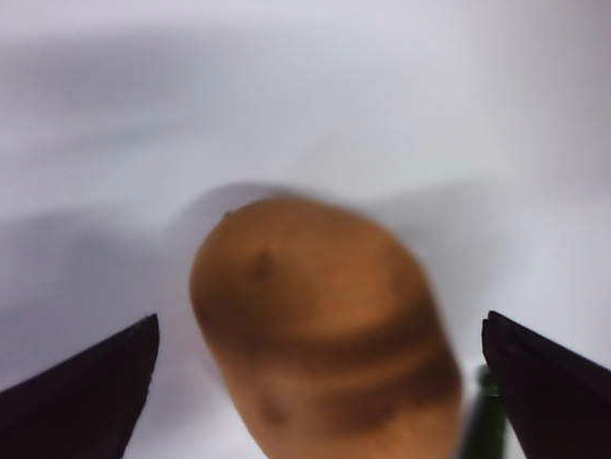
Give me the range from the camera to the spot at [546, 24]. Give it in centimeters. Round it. 22
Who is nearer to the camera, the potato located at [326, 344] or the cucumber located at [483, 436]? cucumber
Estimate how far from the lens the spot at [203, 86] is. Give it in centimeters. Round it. 19
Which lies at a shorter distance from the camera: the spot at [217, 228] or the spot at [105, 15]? spot at [217, 228]
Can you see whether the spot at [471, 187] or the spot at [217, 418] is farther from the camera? spot at [471, 187]
